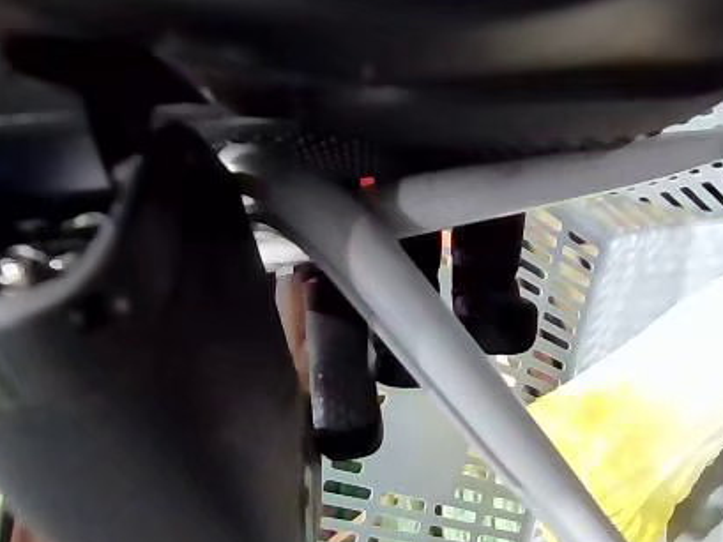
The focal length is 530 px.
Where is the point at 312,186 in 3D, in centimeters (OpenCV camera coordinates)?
(-0.7, -1.1, 7.2)

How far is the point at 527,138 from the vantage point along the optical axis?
2.36 inches

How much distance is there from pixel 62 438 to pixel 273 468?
28 millimetres

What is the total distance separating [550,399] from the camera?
0.292m

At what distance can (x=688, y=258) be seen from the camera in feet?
0.944

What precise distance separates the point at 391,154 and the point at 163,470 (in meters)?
0.045

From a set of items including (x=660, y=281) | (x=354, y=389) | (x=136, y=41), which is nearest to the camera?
(x=136, y=41)

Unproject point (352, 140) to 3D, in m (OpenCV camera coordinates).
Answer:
(-0.001, -0.015, 0.062)

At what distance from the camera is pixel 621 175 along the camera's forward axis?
8.3cm

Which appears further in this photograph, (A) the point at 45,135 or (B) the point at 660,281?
(B) the point at 660,281

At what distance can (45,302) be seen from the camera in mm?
45

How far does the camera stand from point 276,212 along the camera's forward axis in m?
0.075

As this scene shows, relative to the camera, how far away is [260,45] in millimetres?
47

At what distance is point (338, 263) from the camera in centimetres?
7.7

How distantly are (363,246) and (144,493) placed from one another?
0.039 m

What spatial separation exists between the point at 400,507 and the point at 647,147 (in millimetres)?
254

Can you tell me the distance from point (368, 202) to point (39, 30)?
0.139 ft

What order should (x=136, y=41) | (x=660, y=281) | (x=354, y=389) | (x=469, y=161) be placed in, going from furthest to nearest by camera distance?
1. (x=660, y=281)
2. (x=354, y=389)
3. (x=469, y=161)
4. (x=136, y=41)

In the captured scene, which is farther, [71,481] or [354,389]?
[354,389]

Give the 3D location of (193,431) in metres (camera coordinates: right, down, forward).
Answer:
(-0.018, 0.017, 0.060)

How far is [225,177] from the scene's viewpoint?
62 millimetres

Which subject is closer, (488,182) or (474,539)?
(488,182)

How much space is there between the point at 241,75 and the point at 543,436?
0.075 m
